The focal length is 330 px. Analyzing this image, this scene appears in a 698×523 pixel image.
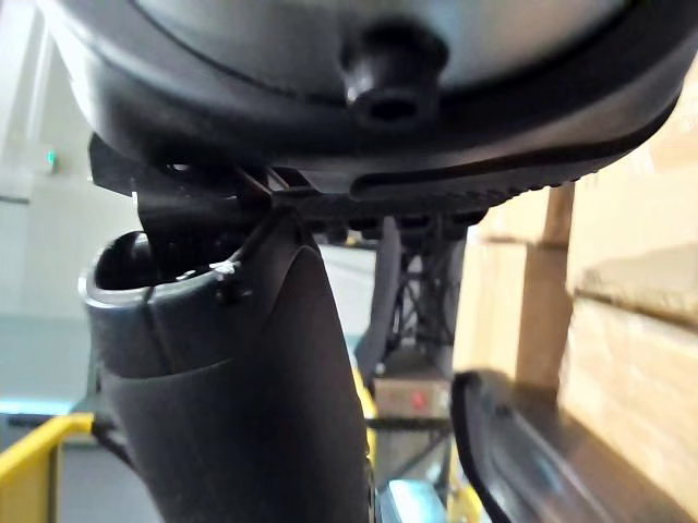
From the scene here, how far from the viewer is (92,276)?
0.209 ft

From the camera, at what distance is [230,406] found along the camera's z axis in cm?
6.0

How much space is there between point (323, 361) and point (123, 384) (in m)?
0.037

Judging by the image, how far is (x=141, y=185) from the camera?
0.063 m

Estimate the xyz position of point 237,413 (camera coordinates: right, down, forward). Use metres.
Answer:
(-0.022, 0.027, 0.061)

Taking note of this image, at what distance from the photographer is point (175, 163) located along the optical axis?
6.3 cm

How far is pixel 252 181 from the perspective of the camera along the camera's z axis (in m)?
0.066

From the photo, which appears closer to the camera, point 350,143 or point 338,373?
point 350,143

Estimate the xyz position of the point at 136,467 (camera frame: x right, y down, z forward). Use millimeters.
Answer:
(-45, 42, 67)

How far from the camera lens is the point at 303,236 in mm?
74

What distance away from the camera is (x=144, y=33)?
4.7 cm

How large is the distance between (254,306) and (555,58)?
0.061 meters

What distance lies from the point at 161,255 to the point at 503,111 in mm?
70

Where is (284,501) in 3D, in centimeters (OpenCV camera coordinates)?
(-1.5, 4.9, 6.9)

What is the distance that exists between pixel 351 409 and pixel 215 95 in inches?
2.85

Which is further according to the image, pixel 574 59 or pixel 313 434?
pixel 313 434

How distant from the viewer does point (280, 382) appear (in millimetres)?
63

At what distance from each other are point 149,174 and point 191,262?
0.060 ft

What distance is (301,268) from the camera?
7.1cm

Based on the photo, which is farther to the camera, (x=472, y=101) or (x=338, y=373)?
(x=338, y=373)
